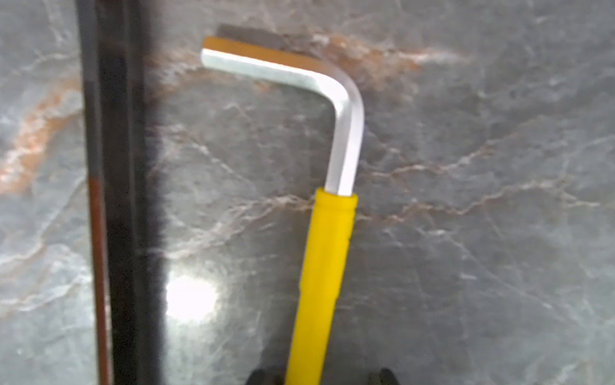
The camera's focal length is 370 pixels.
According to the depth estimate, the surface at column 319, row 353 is 3.5 inches from the camera.
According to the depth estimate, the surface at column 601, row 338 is 3.7 inches from the camera.
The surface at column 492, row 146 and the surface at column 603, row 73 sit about 1.1 inches from each other.
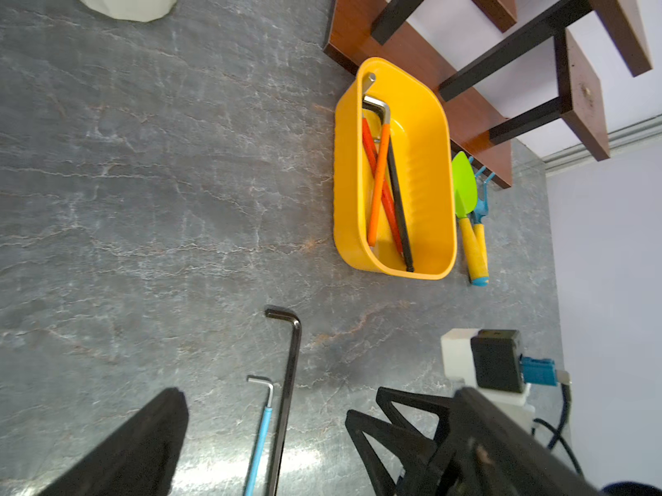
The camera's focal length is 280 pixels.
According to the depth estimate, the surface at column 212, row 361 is 9.6 inches from the camera.
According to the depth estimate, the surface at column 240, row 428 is 9.9 inches from the camera.
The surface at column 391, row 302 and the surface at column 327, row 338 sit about 4.3 inches from each other.
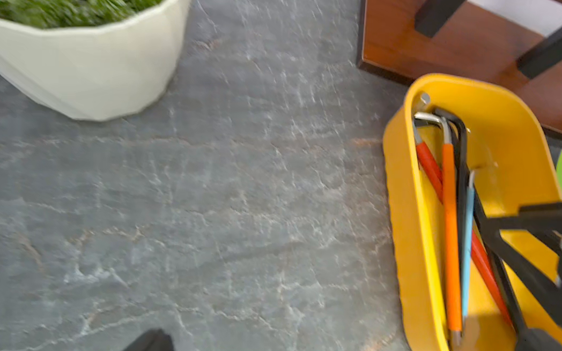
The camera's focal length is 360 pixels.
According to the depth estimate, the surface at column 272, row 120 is 12.8 inches from the camera.
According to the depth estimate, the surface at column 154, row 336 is 4.2 inches from the camera.
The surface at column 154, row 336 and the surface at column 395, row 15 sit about 15.1 inches from each other.
